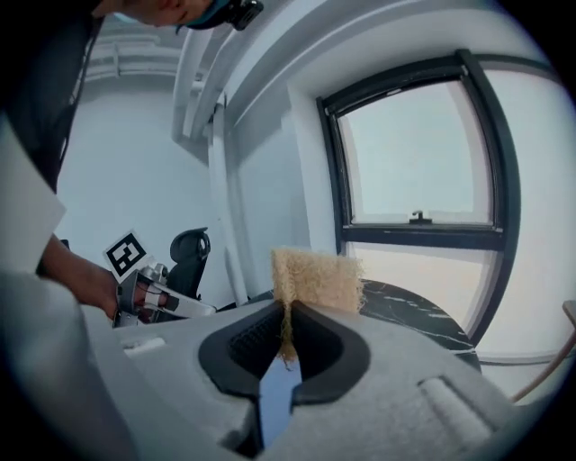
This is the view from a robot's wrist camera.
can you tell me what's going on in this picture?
a gripper with dark jaws is holding a rough tan piece of material in a pale room, with a person on the left, an office chair and a window behind.
What's the depth to the sponge seen at (318,279), in millimeters? Digits only.
102
Which object lies further away from the lens, the point at (374,195) or the point at (235,138)?
point at (235,138)
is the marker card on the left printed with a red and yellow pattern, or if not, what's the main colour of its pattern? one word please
black
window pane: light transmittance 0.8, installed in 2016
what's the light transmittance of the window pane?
the window pane's light transmittance is 0.8.
Find the distance between the sponge seen at (318,279) and the point at (218,277). In millimeters, please. Digits only.
1267
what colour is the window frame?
black
Can you tell if the point at (176,238) is more than 1100 millimetres away from the camera? (Y/N)
N.
